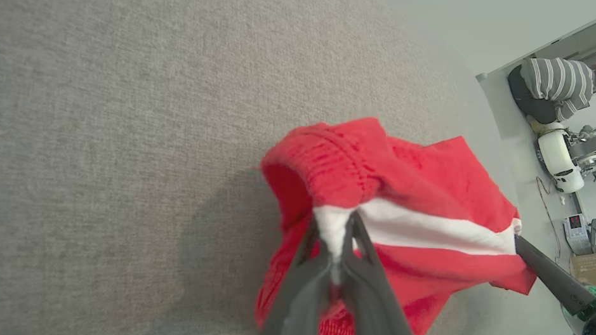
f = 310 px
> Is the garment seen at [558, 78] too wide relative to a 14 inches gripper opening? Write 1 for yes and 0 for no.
1
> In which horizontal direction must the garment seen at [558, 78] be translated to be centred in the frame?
Left.
